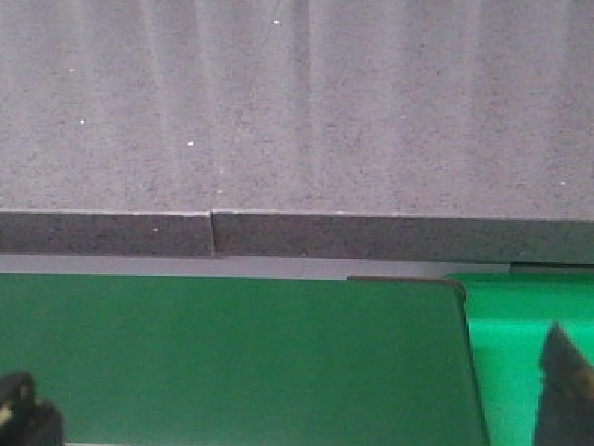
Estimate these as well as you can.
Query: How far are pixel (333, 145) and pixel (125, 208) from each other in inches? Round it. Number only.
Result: 7
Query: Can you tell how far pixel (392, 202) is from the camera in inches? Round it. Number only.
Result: 22
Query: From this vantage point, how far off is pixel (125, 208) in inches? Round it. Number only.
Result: 22
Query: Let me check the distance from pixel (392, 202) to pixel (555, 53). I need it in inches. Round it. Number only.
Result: 14
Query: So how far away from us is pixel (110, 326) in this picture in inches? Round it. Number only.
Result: 19
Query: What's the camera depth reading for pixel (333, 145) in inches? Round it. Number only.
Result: 25
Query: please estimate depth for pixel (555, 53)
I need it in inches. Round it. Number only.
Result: 31
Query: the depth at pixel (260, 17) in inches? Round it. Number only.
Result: 37
